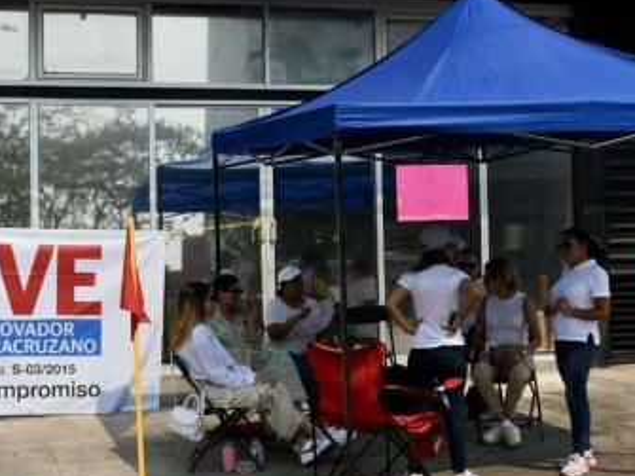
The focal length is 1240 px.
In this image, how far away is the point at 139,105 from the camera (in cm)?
1201

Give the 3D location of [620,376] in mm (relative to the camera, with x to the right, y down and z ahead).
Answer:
(3038, 1386, 12391)

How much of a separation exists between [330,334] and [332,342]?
547mm

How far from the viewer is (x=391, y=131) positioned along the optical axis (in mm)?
8250

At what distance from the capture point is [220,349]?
8.62 metres

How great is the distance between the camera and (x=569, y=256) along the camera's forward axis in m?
8.51

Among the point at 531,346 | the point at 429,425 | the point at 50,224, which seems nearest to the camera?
the point at 429,425

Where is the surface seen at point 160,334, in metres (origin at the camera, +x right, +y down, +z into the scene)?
(-1.23, 0.75, 9.62)

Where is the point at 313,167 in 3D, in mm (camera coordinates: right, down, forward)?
(-38, -700, 12326)

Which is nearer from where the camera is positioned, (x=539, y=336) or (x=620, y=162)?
(x=539, y=336)

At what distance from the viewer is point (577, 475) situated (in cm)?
832

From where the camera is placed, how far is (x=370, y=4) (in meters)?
12.8

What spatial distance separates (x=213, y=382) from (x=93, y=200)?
383 centimetres

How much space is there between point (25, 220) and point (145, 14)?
2341 millimetres

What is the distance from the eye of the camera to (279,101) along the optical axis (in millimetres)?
12409

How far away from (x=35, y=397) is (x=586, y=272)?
4.29m

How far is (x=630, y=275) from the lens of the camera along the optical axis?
43.3 feet

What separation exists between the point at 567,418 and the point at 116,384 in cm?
379

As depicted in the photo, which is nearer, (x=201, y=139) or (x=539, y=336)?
(x=539, y=336)

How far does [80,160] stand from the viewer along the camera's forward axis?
11.8 metres

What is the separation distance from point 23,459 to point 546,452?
3904 millimetres

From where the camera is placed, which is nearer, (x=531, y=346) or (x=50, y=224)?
(x=531, y=346)

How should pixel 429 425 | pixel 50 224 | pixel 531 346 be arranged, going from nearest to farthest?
1. pixel 429 425
2. pixel 531 346
3. pixel 50 224
